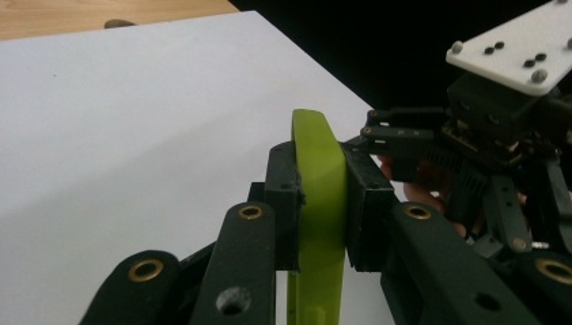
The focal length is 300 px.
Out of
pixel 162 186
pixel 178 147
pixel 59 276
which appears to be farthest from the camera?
pixel 178 147

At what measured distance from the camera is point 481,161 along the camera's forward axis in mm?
177

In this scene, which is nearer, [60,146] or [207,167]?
[60,146]

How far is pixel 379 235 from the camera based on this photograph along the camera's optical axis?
0.081 m

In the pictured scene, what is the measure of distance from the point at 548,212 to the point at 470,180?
3.9 cm

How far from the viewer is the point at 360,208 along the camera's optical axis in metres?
0.080

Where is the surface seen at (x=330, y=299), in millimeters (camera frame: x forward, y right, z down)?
(100, 15, 47)

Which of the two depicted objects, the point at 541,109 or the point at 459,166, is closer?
the point at 541,109

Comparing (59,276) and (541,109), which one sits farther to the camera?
(59,276)

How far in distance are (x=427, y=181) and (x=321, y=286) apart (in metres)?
0.169

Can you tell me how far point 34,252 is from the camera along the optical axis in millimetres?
180

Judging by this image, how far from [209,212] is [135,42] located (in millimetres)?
227

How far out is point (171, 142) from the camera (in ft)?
0.908

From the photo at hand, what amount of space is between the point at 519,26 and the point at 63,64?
36.0 cm

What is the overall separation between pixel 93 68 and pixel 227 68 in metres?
0.154

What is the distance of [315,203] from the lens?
90mm

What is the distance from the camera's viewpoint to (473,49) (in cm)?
17.4

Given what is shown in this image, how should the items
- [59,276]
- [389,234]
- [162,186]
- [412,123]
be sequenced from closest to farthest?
[389,234], [59,276], [412,123], [162,186]

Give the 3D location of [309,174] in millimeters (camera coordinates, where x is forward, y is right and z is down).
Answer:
(94, 7, 4)

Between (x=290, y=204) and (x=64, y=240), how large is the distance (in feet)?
0.615

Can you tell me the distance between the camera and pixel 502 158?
169mm

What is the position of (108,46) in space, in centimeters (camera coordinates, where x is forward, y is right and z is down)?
(31.3, -19.0, -12.3)

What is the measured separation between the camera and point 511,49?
0.164 m
